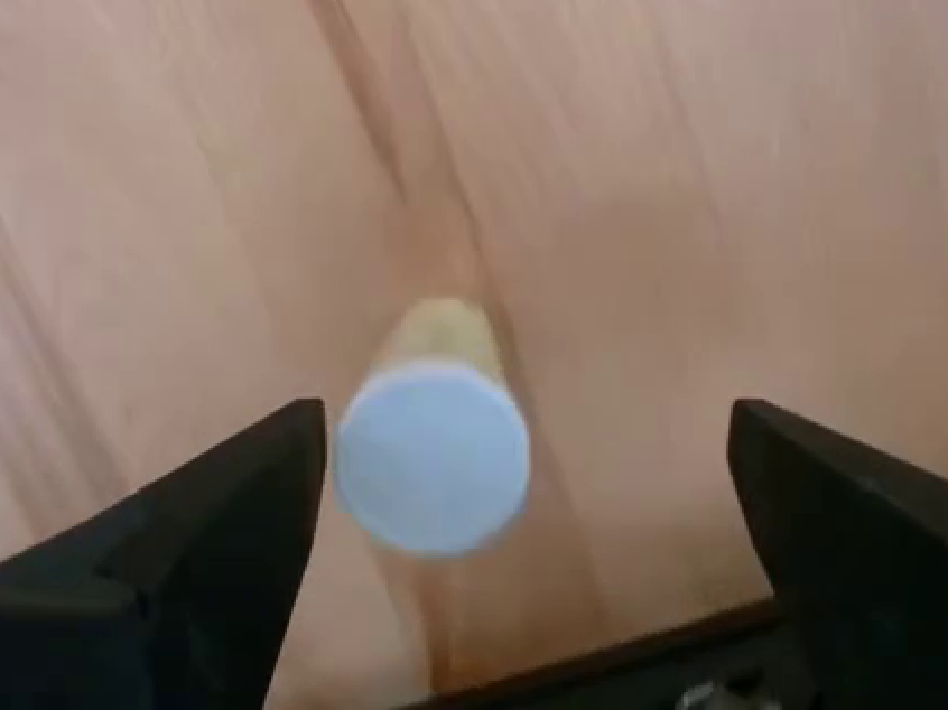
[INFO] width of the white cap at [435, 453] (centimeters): 2.5
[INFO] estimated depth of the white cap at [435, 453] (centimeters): 9.5
